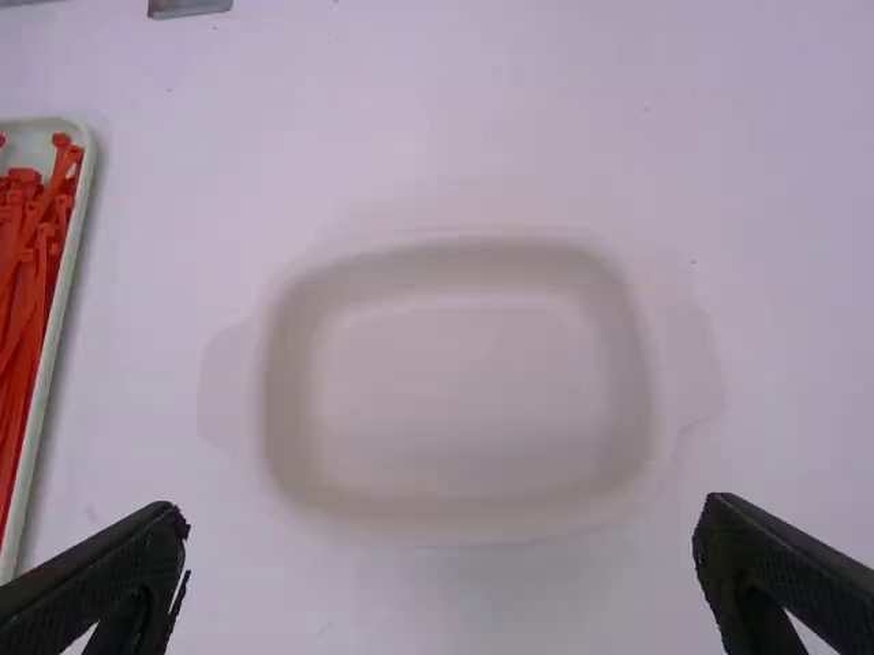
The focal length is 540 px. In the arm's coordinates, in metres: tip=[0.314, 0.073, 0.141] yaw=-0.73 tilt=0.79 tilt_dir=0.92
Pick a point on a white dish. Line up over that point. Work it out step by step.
White dish: pixel (458, 389)
Going straight down, the gripper lands at: (471, 525)
Error right in the image ≈ -0.006 m
Error up in the image ≈ 0.067 m
Image right, in the arm's axes = (cos(yaw), sin(yaw)) = (cos(-0.73), sin(-0.73)) = (0.745, -0.667)
Image up, in the arm's axes = (-sin(yaw), cos(yaw)) = (0.667, 0.745)
Move = error right · image right + error up · image up = -0.006 · (0.745, -0.667) + 0.067 · (0.667, 0.745) = (0.040, 0.054) m
Goal = tip + move = (0.314, 0.073) + (0.040, 0.054) = (0.354, 0.127) m
Length of the move = √(0.040² + 0.054²) = 0.067 m
Already lined up (within 0.02 m)? 0.067 ≥ 0.02, so no
